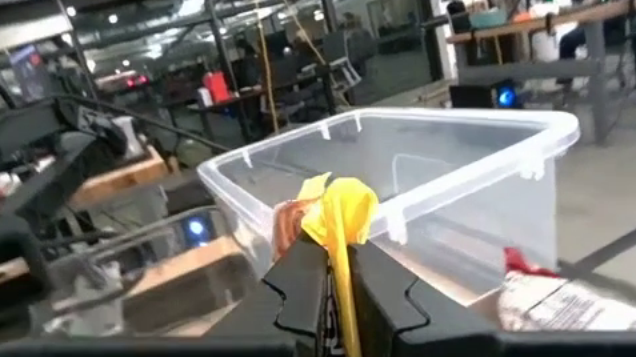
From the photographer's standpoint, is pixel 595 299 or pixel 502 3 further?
pixel 502 3

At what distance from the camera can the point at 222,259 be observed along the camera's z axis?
0.499 m

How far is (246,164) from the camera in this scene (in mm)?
401

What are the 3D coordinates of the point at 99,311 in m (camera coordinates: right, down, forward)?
(-0.218, 0.132, 0.420)

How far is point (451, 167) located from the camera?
0.343 metres

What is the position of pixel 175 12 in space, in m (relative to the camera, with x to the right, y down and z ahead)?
(-1.427, -1.660, 4.219)

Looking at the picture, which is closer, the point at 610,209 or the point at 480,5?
the point at 610,209

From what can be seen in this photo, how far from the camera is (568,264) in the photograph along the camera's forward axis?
5.694ft

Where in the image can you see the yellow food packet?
(339,225)

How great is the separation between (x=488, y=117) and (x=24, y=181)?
1.476 feet

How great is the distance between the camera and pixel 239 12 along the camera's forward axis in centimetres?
447.0

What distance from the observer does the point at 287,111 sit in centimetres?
443.5

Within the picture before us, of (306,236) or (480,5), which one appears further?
(480,5)

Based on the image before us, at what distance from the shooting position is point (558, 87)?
3.171 meters

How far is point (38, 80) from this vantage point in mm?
2523

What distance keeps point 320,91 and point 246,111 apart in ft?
3.327

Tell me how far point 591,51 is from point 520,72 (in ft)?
1.453

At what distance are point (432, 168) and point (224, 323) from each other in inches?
12.73
